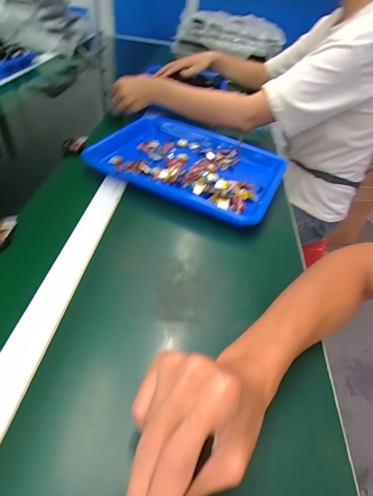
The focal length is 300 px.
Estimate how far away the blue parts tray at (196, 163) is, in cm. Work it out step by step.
Opposite edges: (85, 147), (263, 217)
True size ~ 37.1 cm
Apparent size = sqrt((263 - 85)**2 + (217 - 147)**2) = 191 px
Distance = focal length * true size / apparent size = 300 * 37.1 / 191 = 58.3 cm
